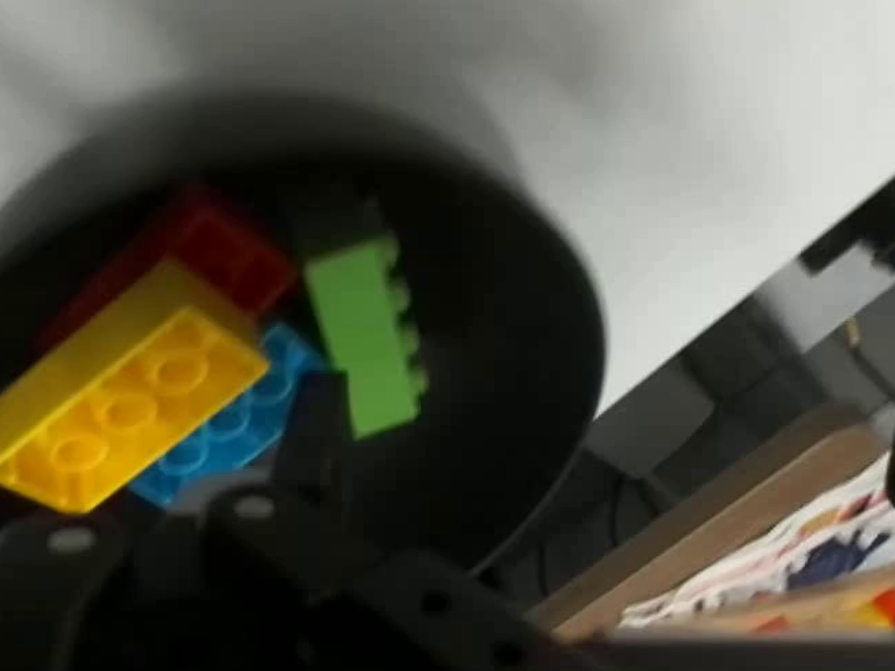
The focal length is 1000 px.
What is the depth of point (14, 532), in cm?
10.7
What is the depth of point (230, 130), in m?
0.254
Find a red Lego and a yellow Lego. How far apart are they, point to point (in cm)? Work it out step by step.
Red Lego: at (201, 234), depth ~ 23.7 cm
Yellow Lego: at (152, 366), depth ~ 22.2 cm
Gap across the image ~ 3.2 cm
Depth gap = 23.7 - 22.2 = 1.5 cm
Straight-line distance = sqrt(gap across the image**2 + depth gap**2) = sqrt(3.2**2 + 1.5**2) = 3.5 cm
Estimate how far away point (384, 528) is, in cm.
31.0
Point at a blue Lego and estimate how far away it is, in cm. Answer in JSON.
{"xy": [231, 439], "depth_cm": 27.5}
